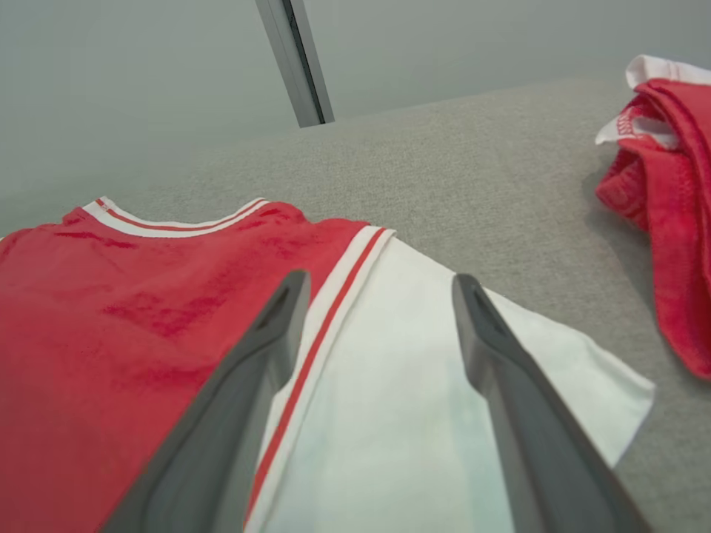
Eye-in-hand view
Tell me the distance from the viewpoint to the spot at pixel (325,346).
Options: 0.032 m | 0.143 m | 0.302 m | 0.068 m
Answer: 0.143 m
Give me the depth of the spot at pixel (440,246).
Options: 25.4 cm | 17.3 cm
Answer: 17.3 cm
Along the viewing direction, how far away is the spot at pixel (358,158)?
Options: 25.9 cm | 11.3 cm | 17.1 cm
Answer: 25.9 cm
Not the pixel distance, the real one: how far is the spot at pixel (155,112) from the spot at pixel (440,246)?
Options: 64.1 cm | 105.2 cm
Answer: 64.1 cm
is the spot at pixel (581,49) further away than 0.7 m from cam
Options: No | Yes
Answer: No
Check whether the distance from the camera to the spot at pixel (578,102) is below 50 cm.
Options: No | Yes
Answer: Yes
